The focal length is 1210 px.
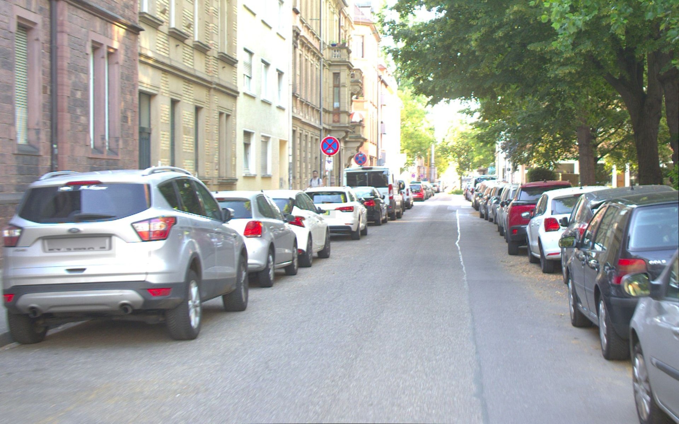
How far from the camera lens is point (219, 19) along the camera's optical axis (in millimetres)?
34260

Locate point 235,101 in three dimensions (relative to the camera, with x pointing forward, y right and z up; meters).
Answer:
(35.99, -3.01, 3.14)

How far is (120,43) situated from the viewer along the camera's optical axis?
23.7 meters

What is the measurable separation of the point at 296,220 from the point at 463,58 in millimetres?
24678

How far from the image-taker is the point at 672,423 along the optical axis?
7338 mm

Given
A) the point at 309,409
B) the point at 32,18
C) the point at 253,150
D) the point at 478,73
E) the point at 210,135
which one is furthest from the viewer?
the point at 478,73

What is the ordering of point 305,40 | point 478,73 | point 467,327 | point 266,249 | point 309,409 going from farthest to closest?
1. point 305,40
2. point 478,73
3. point 266,249
4. point 467,327
5. point 309,409

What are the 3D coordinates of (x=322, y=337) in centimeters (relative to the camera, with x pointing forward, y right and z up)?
(1190, -14, -127)

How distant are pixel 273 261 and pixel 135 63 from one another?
8603mm

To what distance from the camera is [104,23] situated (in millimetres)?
22628

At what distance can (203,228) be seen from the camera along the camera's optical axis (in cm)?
1210

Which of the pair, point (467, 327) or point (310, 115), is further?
point (310, 115)

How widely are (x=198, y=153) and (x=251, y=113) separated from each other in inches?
296

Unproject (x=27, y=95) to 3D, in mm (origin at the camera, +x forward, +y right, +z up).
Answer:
(19357, -4955, 1783)

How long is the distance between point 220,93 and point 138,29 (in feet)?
30.4

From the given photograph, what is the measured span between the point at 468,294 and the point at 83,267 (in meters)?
7.02

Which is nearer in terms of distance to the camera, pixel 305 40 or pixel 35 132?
pixel 35 132

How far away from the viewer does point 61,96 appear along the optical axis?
20.9 metres

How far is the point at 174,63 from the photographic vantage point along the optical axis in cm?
2864

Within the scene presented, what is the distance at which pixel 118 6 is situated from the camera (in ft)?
77.1

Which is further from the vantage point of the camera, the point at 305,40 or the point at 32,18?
the point at 305,40

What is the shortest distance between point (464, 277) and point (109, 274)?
31.0ft

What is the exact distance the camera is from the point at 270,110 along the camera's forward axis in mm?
42281
